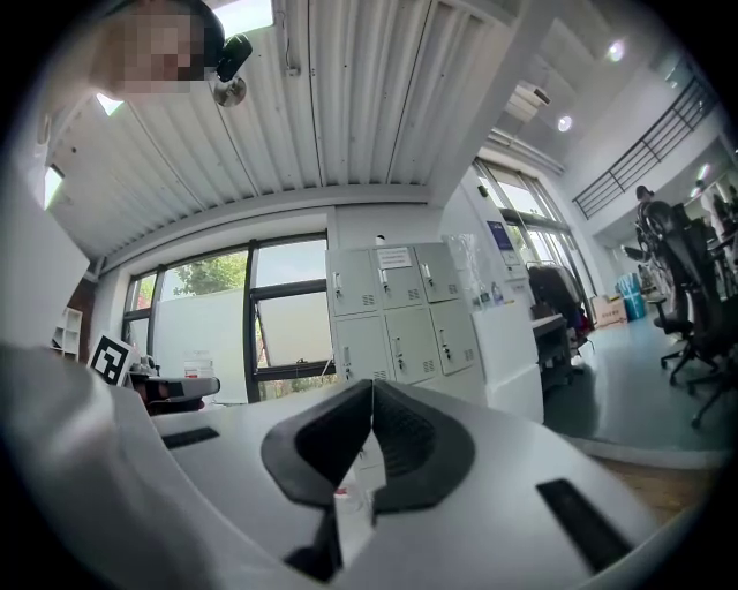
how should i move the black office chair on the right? roll it on its wheels
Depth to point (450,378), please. 0.94 m
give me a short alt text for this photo fisheye gripper view of a bright workspace
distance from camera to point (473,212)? 2.01 m
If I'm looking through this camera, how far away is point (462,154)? 1.25 m
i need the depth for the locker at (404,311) 1.05 m
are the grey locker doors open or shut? shut
